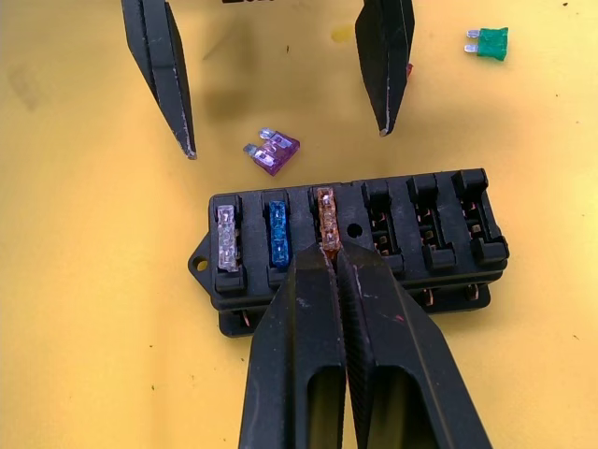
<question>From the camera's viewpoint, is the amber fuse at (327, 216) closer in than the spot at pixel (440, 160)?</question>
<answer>Yes</answer>
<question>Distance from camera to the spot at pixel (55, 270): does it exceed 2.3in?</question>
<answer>Yes</answer>
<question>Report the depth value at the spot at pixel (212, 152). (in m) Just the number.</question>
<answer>0.153</answer>
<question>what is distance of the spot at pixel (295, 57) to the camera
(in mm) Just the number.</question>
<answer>174</answer>
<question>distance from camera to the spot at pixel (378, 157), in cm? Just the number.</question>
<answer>15.4</answer>
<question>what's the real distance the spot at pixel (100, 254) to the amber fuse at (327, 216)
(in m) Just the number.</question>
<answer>0.085</answer>
